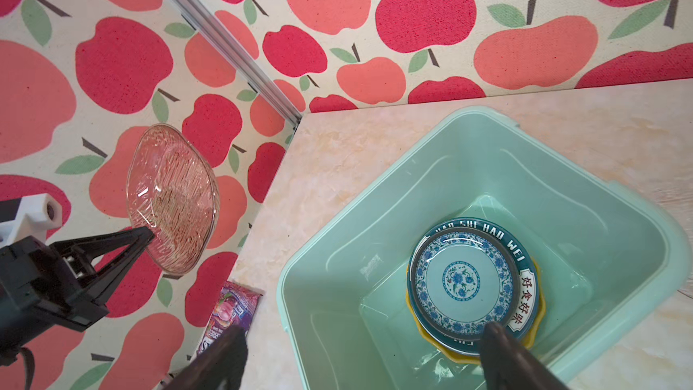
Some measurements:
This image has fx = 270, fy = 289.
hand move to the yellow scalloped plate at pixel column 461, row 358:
14 centimetres to the right, 28 centimetres down and 16 centimetres forward
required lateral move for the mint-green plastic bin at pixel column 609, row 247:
right
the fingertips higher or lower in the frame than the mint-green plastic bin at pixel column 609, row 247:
lower
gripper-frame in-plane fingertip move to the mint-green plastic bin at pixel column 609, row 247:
26 centimetres to the right and 9 centimetres down
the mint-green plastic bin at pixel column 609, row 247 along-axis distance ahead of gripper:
16 centimetres
